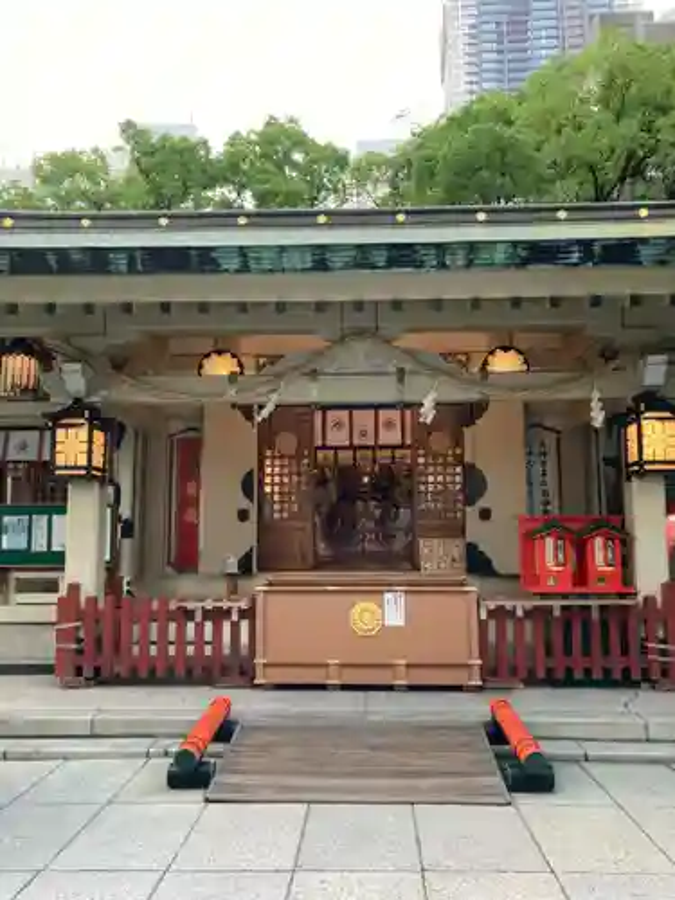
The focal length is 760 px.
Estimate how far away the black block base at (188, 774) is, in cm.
538.3
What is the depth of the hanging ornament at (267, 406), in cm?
830.9
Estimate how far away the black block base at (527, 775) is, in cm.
530.9
